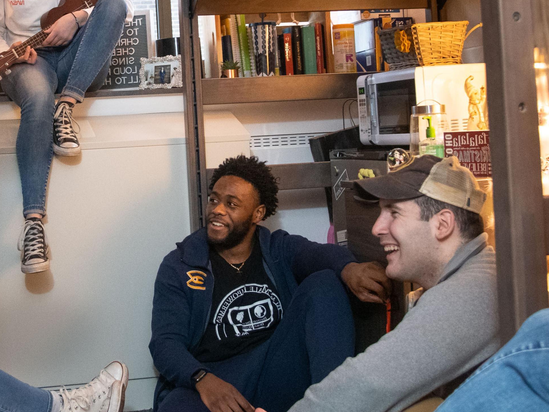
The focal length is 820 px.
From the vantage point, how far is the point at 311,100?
288 cm

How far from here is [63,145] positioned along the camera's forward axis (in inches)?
93.4

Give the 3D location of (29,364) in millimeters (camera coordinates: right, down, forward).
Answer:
(-761, 499, 2480)

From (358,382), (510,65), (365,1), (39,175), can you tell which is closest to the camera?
(510,65)

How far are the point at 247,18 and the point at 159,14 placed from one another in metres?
0.31

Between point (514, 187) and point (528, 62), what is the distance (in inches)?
6.1

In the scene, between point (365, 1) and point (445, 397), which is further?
point (365, 1)

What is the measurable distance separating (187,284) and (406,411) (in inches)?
31.4

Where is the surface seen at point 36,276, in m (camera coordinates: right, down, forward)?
(-0.74, 0.22, 2.47)

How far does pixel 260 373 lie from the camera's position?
2.12 m

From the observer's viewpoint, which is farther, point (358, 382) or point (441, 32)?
point (441, 32)

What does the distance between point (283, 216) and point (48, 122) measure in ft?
2.88

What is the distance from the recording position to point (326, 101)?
292cm

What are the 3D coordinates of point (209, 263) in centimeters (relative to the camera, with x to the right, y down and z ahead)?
(-18, 16, 229)

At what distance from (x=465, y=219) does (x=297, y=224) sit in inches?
44.9

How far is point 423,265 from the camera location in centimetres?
178

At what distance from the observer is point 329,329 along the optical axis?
6.60ft

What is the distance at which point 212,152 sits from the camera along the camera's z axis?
2689mm

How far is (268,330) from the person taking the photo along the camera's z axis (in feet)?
7.44

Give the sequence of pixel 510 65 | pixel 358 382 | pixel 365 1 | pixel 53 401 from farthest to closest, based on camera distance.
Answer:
pixel 365 1 > pixel 53 401 > pixel 358 382 > pixel 510 65

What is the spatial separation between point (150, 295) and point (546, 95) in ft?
4.43

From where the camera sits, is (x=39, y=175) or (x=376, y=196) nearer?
(x=376, y=196)

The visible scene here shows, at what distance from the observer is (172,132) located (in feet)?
8.63
